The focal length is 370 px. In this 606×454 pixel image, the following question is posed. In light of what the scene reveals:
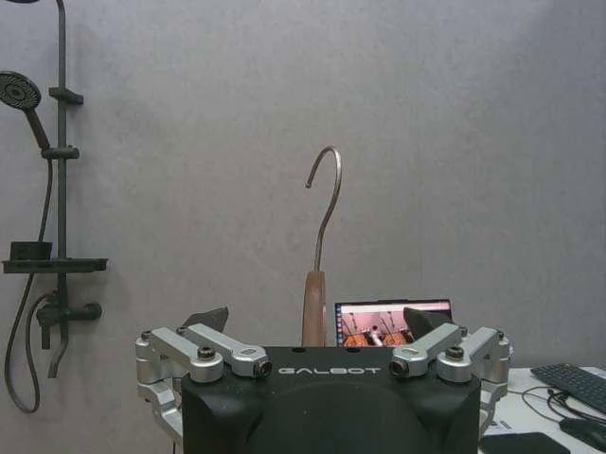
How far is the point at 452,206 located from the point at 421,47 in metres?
0.555

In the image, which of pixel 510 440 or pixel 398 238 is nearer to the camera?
pixel 510 440

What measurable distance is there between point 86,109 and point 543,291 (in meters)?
1.686

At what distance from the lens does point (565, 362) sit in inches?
49.70

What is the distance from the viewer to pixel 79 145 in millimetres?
1256

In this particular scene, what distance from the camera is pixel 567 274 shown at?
1.263 m

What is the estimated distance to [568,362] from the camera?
49.72 inches

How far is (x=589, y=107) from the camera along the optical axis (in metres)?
1.263

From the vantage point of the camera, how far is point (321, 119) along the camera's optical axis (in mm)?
1257

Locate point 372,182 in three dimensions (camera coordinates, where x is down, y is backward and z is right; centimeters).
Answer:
(-16.2, -125.7, 25.0)

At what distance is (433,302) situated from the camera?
3.587ft

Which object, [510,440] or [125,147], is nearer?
[510,440]

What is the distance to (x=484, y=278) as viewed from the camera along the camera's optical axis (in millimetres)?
1260

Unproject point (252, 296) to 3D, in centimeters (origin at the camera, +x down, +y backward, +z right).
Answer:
(22.6, -125.5, -15.7)

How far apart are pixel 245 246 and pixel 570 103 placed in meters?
1.218

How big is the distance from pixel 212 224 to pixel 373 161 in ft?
1.925

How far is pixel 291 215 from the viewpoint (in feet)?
4.121

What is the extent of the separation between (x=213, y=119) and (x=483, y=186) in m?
0.949

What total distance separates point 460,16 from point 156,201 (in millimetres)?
1220

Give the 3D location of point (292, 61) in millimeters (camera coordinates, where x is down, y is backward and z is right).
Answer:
(-574, -1258, -23)
